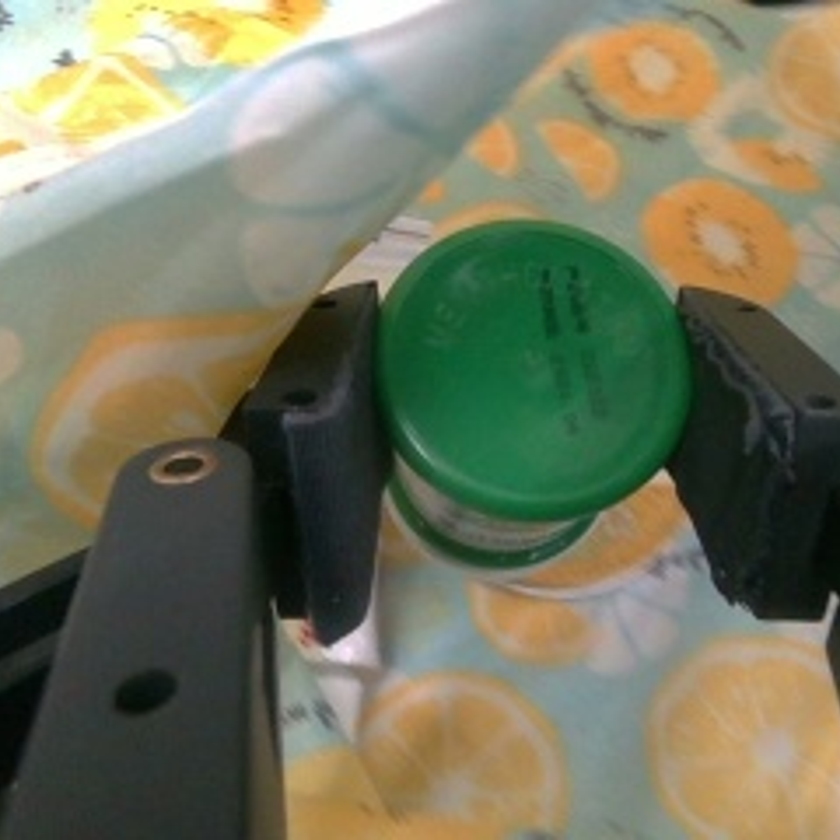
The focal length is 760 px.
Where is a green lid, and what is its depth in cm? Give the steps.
Location: (530, 383)
Edges: (383, 415), (690, 364)
Apparent size = sqrt((690 - 383)^2 + (415 - 364)^2) = 311 px
Real size ≈ 3.8 cm
Depth = focal length * real size / apparent size = 760 * 3.8 / 311 = 9.3 cm
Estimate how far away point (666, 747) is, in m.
0.171
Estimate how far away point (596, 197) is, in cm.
23.3
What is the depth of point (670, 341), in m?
0.093
